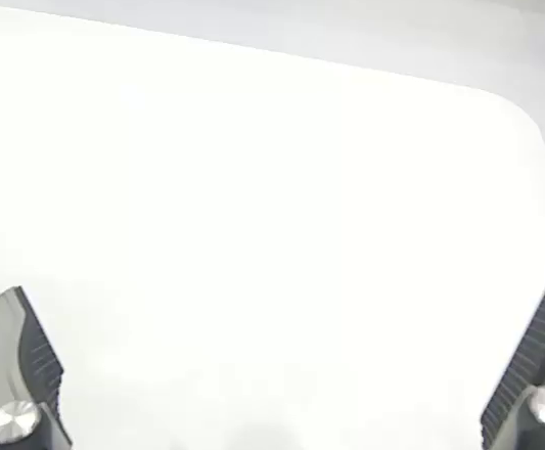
farther from lens, the surface at (193, 430) or the surface at (327, 135)	surface at (327, 135)
distance between the surface at (352, 430) and the surface at (193, 430) (inches)	2.8
depth to the surface at (330, 11) (inches)	83.9
larger camera distance the surface at (457, 120) or the surface at (352, 430)	surface at (457, 120)
the surface at (506, 238) distance to camera (inches)	12.5
dist the surface at (457, 120) to the surface at (327, 135) (inches)	4.5
